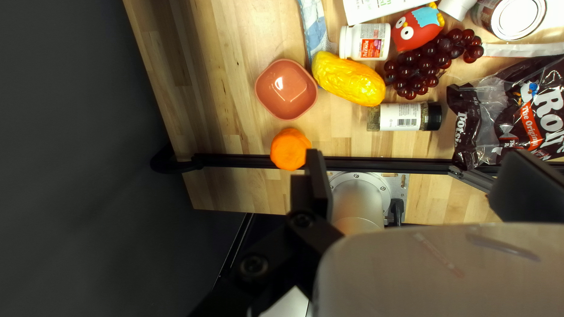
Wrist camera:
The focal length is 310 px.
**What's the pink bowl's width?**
9.2 centimeters.

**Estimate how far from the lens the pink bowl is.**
51.4 centimeters.

